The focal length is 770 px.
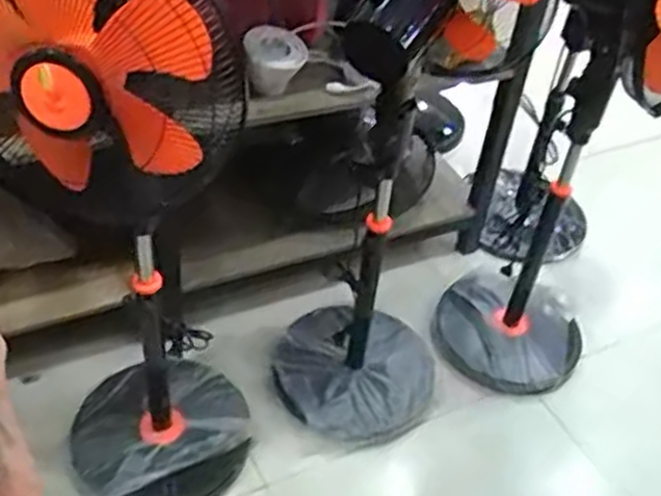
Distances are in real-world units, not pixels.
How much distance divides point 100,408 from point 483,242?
1044 millimetres

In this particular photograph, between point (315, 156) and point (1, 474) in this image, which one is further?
point (315, 156)

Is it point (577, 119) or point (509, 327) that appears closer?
point (577, 119)

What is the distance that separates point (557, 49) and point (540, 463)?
3.247 ft

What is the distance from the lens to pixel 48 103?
31.35 inches

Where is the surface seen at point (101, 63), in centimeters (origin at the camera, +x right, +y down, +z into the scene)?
(-23.5, -18.9, 79.1)

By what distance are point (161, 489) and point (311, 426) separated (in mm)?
306

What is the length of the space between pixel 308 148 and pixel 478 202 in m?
0.457

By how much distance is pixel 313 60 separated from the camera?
158.3 centimetres

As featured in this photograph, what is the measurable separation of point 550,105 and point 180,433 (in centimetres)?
118.4

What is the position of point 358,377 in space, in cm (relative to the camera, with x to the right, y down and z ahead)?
(5.8, 26.8, 160.4)

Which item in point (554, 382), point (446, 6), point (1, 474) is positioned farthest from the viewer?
point (554, 382)

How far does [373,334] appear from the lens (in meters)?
1.663

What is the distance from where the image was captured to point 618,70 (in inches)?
49.67

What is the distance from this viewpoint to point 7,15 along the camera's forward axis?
0.794m

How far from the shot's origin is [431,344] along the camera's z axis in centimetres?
183.6

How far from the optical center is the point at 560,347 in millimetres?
1706

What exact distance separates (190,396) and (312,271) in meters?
0.344

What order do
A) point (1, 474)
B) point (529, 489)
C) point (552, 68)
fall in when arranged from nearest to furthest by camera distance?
point (1, 474), point (529, 489), point (552, 68)

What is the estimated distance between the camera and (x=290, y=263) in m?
1.583

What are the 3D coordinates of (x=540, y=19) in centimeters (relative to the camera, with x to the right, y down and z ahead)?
(40.8, -44.3, 147.9)

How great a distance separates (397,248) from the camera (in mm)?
2061

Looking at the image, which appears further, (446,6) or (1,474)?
(446,6)
